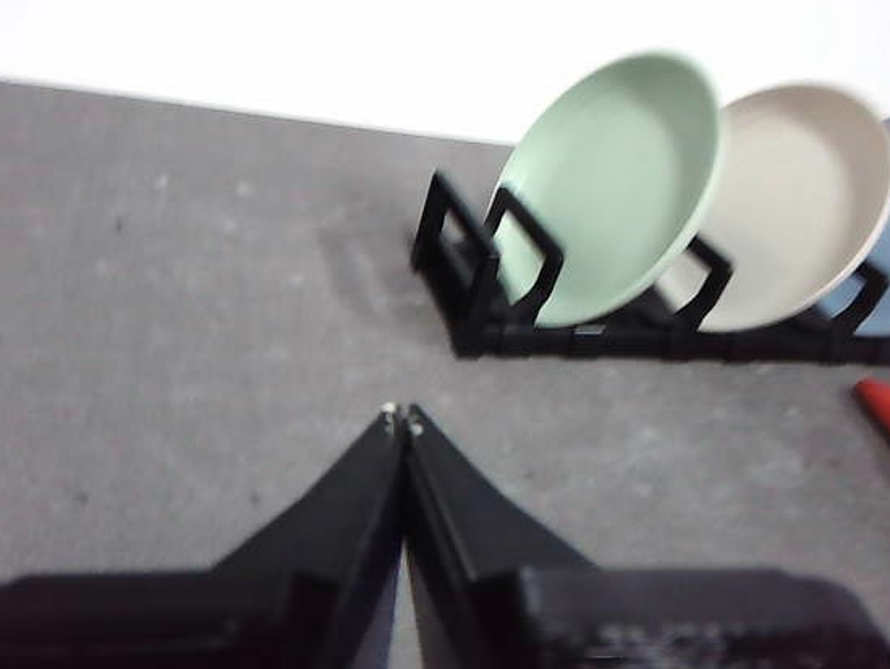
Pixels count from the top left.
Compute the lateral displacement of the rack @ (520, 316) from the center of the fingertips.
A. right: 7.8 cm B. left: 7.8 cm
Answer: A
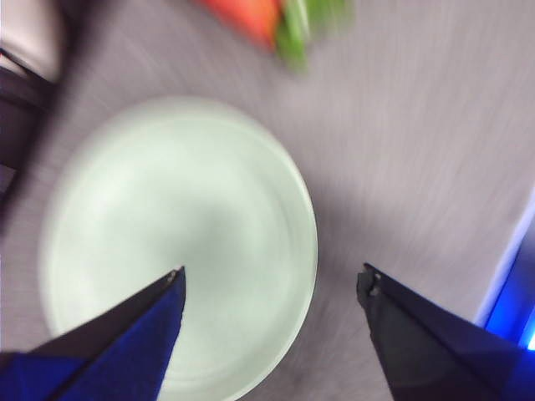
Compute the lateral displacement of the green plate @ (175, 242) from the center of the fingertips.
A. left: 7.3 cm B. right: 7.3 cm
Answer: A
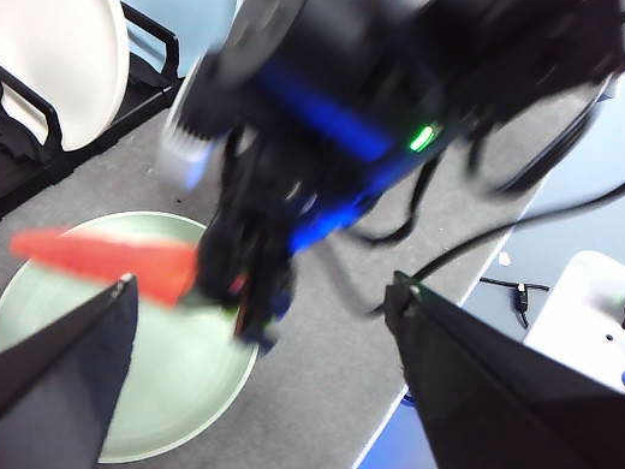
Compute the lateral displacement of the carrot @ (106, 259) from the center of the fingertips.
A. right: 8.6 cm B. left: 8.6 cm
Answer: B
